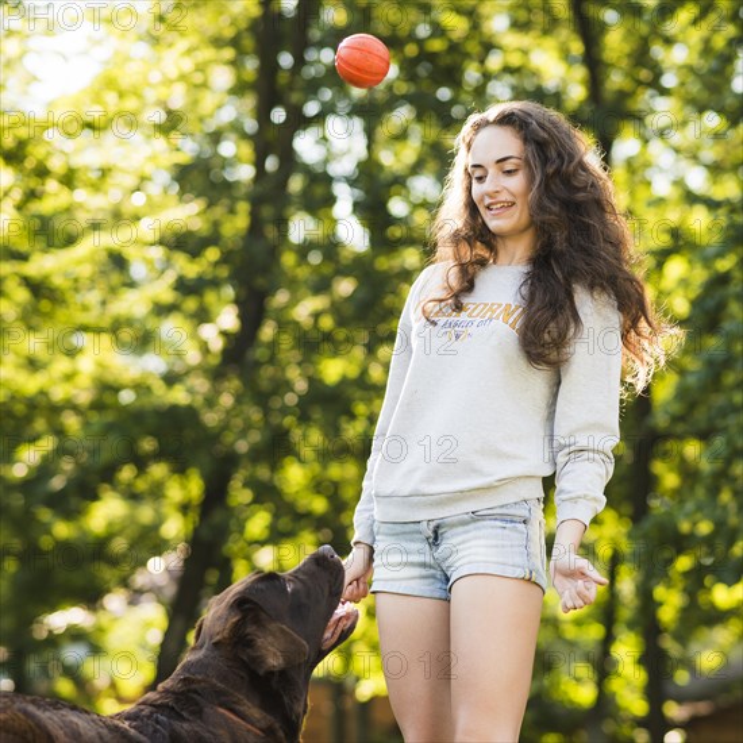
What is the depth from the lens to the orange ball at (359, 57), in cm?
484.0
